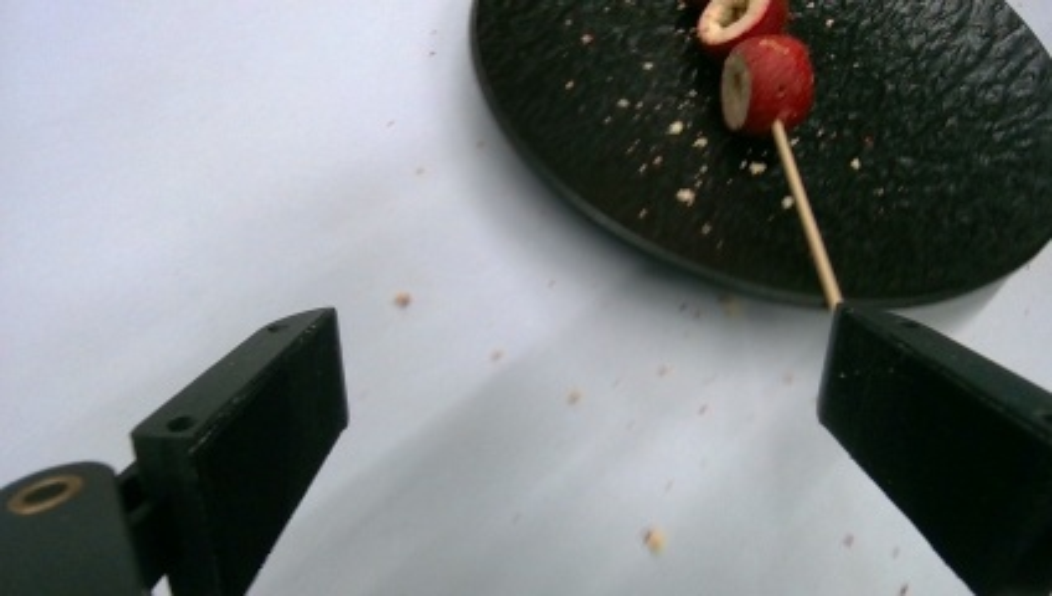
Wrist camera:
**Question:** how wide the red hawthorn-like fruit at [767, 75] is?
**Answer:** I'd estimate 1.1 in.

